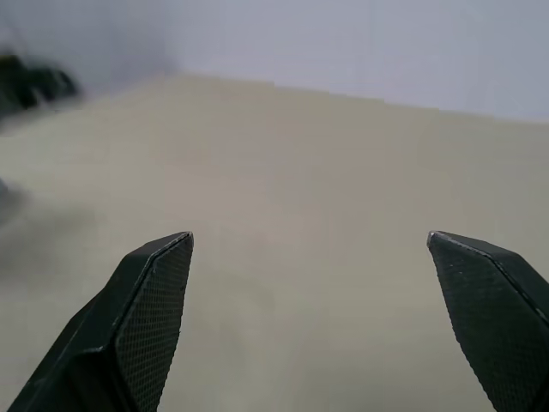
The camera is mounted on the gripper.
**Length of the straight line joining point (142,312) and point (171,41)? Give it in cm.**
94.9cm

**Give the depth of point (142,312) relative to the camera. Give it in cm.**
6.6cm

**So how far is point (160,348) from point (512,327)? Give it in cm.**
7.2cm

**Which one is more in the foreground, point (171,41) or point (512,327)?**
Point (512,327)

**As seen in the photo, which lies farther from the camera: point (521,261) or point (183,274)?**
Point (183,274)

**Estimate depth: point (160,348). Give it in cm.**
7.4cm

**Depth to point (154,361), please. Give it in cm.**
7.1cm

